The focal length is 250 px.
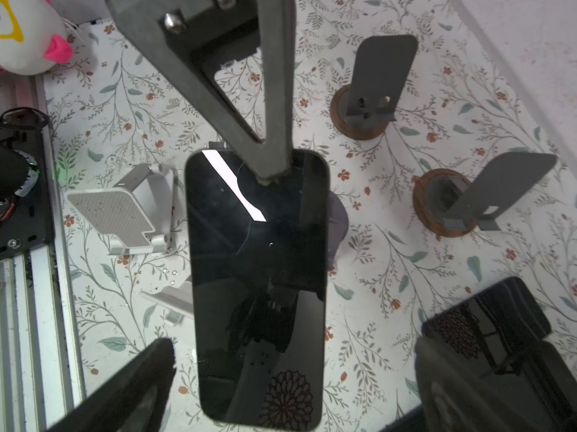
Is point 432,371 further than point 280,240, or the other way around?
point 280,240

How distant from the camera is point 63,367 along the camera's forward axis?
29.9cm

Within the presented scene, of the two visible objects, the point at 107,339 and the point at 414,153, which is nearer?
the point at 107,339

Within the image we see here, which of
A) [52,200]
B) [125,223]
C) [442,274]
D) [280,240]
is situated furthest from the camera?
[52,200]

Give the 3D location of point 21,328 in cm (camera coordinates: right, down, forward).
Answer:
(-31.7, 12.5, 30.9)

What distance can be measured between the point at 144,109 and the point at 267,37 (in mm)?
376

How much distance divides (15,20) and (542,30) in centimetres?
76.2

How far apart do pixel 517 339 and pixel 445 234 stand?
0.451 ft

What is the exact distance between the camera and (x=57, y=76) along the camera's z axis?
0.401 meters

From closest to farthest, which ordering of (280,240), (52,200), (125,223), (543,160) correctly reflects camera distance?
(280,240) < (543,160) < (125,223) < (52,200)

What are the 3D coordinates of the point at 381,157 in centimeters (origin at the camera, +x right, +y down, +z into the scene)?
(13.8, -8.1, 36.4)

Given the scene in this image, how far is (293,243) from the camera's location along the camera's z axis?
0.120 metres

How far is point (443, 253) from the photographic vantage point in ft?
1.080

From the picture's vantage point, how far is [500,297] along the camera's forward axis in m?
0.308

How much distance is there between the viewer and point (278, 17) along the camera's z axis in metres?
0.086

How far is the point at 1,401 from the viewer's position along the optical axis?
28.9cm

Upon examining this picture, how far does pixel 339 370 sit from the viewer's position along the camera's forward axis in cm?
29.6

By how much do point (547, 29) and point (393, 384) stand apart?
0.538 meters

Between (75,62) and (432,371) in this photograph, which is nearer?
(432,371)

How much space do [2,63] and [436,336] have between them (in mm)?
669

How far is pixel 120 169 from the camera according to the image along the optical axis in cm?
36.1

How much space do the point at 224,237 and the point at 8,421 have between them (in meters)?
0.375

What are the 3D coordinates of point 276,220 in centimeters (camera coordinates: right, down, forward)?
(-0.5, 0.2, 11.9)
